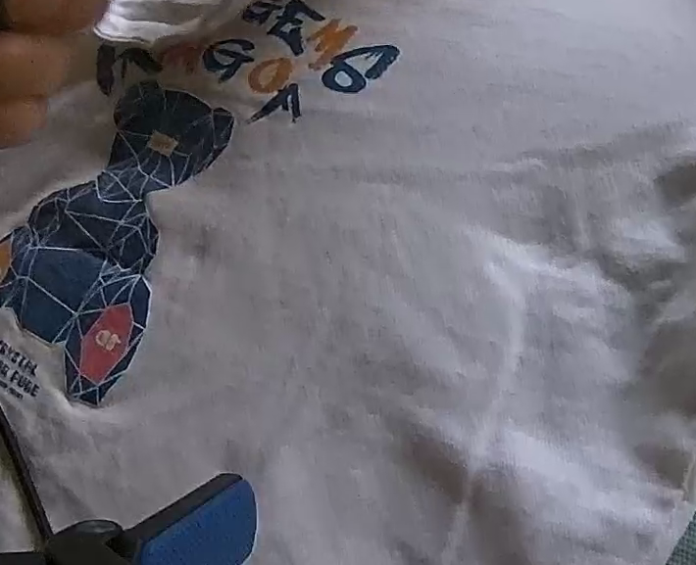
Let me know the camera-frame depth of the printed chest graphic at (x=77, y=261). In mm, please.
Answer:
251
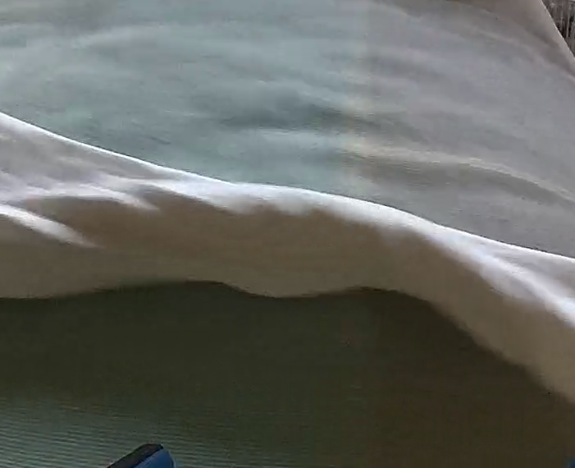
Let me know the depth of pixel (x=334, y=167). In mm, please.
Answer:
248
